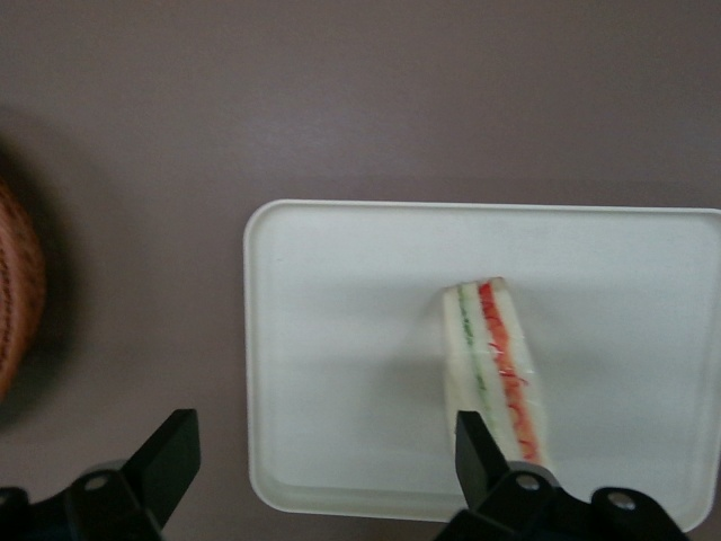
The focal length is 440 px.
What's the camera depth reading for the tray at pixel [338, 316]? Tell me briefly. 0.358 m or so.
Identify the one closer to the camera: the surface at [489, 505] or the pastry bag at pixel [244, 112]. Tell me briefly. I'd need a view that shows the pastry bag, and this one doesn't.
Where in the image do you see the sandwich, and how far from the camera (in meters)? [496, 372], 0.298 m
